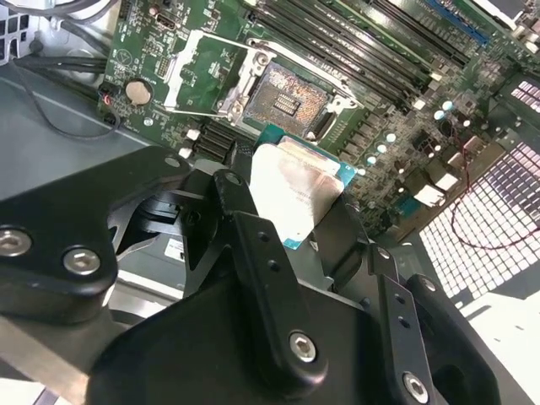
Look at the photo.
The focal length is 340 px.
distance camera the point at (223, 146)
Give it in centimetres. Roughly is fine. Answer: Its depth is about 31 centimetres.
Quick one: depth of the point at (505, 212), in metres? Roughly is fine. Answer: It's 0.24 metres away.
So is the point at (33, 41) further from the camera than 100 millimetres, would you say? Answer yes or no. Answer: Yes.
